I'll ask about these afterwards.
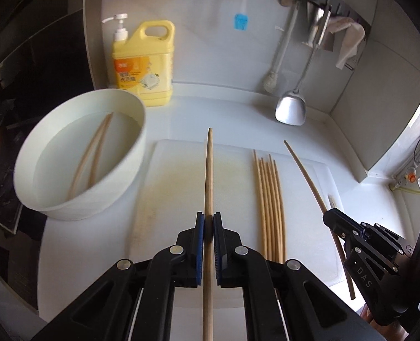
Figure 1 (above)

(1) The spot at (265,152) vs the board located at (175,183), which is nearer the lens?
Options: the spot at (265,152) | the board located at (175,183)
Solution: the board located at (175,183)
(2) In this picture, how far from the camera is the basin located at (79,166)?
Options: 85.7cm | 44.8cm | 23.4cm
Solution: 23.4cm
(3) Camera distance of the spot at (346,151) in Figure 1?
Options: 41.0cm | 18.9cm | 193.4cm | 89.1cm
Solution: 41.0cm
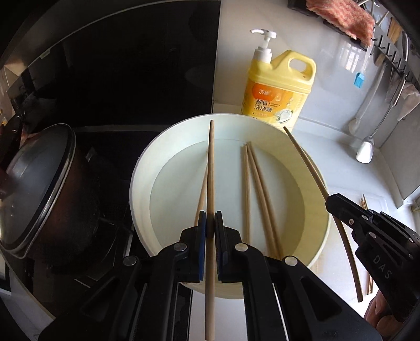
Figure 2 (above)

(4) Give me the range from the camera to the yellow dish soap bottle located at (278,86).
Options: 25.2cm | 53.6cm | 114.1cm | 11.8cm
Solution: 25.2cm
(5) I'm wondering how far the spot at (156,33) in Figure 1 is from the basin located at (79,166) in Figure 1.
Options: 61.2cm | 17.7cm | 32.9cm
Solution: 32.9cm
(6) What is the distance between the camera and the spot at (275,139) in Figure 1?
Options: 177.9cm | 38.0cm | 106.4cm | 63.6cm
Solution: 38.0cm
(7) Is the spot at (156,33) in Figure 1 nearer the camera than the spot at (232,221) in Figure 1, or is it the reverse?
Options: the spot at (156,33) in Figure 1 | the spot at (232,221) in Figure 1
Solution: the spot at (232,221) in Figure 1
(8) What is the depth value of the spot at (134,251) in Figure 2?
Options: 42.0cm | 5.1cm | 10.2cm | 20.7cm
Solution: 20.7cm
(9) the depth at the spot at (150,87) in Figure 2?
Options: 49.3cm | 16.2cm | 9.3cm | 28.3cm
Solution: 28.3cm
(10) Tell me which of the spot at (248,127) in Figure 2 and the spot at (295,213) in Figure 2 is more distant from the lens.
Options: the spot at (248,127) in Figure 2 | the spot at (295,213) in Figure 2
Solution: the spot at (248,127) in Figure 2
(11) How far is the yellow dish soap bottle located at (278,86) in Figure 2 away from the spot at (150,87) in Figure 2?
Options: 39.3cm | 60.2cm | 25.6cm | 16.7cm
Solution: 25.6cm
